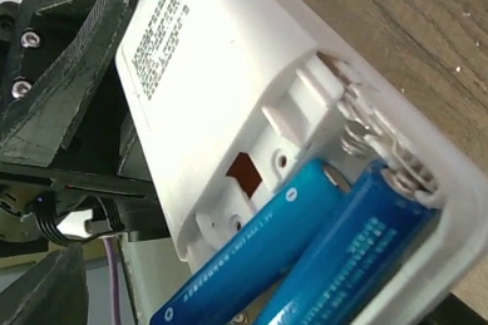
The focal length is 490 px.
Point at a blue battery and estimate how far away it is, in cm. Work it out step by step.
Pixel: (351, 255)
Edges: (296, 263), (358, 310)
Size in the image = sqrt((358 - 296)**2 + (310 - 263)**2) = 78 px
Real size ~ 1.0 cm
Distance = focal length * real size / size in the image = 490 * 1.0 / 78 = 6.3 cm
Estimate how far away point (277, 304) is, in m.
0.071
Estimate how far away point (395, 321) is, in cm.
6.4
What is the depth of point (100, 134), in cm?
17.8
